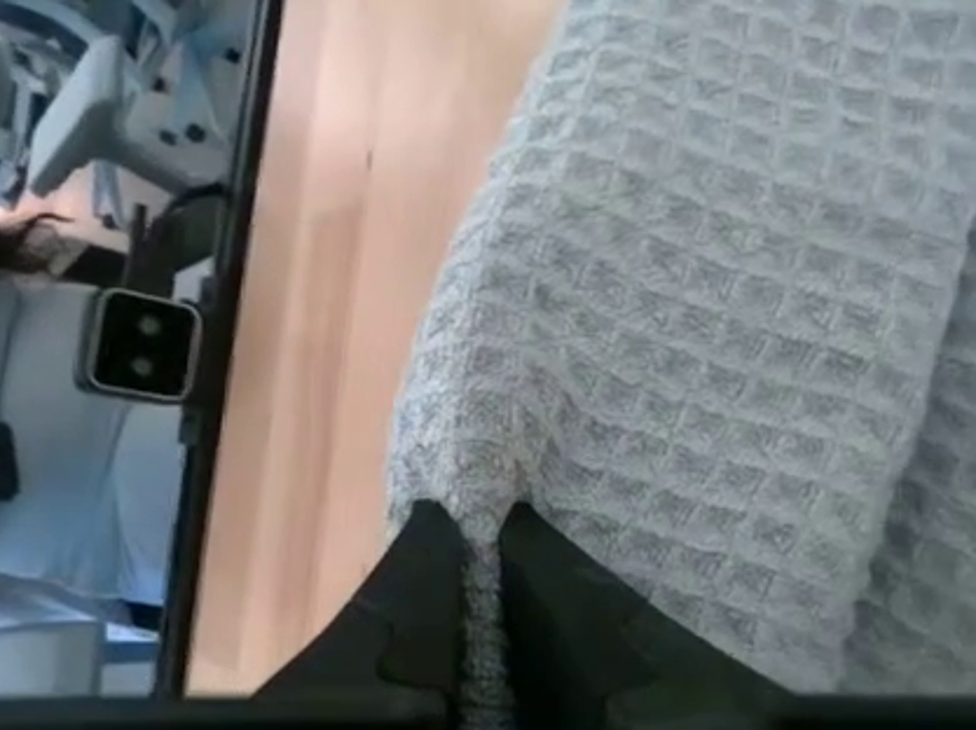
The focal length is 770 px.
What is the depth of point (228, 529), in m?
0.318
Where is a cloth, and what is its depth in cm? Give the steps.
Pixel: (670, 375)
Endpoints: (421, 327), (906, 462)
Apparent span = √((906 − 421)² + (462 − 327)²) = 503 px
Physical span ≈ 6.8 cm
Distance = focal length × physical span / apparent span = 770 × 6.8 / 503 = 10.4 cm
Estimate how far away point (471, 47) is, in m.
0.234
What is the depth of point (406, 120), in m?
0.257
